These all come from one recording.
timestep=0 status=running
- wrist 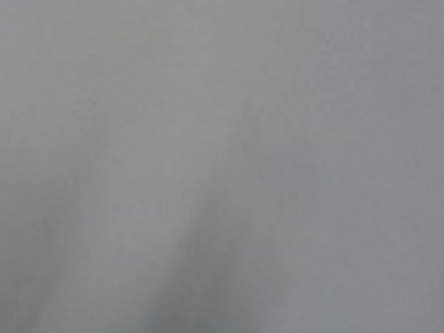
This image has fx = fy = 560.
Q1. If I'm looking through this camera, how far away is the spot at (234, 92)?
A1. It's 25.5 cm away.

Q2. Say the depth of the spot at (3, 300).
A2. About 19.4 cm.

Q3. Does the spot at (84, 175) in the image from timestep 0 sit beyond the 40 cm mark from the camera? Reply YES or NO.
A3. NO

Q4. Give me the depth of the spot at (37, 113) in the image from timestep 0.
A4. Around 23.1 cm.

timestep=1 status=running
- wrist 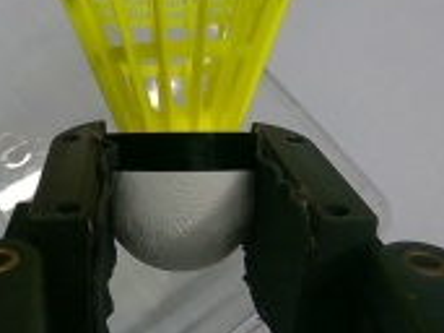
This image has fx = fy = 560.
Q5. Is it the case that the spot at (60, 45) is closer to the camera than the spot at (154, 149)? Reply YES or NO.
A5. NO

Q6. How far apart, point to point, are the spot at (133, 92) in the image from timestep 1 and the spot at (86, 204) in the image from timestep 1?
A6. roughly 2.7 cm

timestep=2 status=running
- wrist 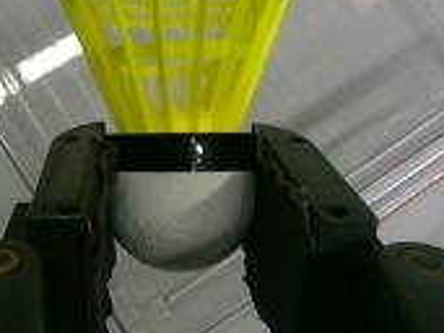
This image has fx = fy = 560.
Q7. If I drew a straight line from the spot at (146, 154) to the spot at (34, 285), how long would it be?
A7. Close to 3.6 cm.

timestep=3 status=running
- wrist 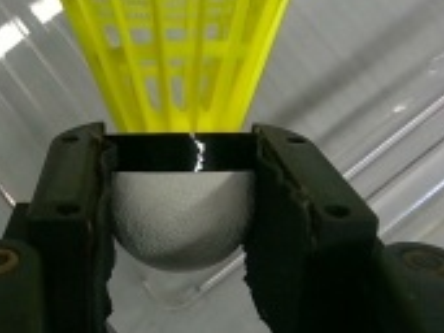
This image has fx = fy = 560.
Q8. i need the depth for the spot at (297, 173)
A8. About 9.1 cm from the camera.

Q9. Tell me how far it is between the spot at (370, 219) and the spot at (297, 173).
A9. About 1.4 cm apart.

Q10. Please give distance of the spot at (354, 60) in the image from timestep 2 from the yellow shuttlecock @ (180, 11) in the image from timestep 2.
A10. approx 13.4 cm

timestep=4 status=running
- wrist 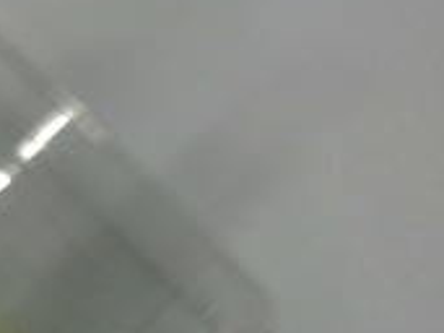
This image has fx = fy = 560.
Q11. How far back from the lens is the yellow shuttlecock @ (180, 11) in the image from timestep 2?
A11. 9.2 cm or so.

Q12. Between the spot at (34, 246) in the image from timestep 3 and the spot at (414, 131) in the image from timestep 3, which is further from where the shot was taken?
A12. The spot at (414, 131) in the image from timestep 3 lies farther out.

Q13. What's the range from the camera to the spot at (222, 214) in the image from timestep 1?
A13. Close to 9.7 cm.

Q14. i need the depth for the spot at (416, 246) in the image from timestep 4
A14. About 27.4 cm.

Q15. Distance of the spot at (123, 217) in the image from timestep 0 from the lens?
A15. The camera is 21.8 cm from the spot at (123, 217) in the image from timestep 0.

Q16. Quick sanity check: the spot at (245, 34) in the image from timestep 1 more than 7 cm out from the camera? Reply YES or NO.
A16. YES

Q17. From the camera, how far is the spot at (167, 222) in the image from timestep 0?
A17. I'd say 22.0 cm.

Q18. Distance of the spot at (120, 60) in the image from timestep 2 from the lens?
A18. The camera is 9.5 cm from the spot at (120, 60) in the image from timestep 2.

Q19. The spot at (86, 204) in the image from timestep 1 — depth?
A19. I'd say 7.7 cm.

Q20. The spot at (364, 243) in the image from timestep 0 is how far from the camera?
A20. Looks like 23.2 cm.

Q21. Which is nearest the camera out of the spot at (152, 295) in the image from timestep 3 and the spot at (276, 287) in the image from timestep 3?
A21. The spot at (276, 287) in the image from timestep 3 sits closer.

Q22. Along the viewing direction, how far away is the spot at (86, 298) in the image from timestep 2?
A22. Depth: 7.6 cm.

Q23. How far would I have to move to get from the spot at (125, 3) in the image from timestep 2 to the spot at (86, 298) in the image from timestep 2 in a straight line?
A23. Approximately 4.7 cm.

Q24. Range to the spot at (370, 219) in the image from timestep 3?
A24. The camera is 8.1 cm from the spot at (370, 219) in the image from timestep 3.

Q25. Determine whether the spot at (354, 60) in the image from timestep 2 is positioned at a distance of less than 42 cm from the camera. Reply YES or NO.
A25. YES

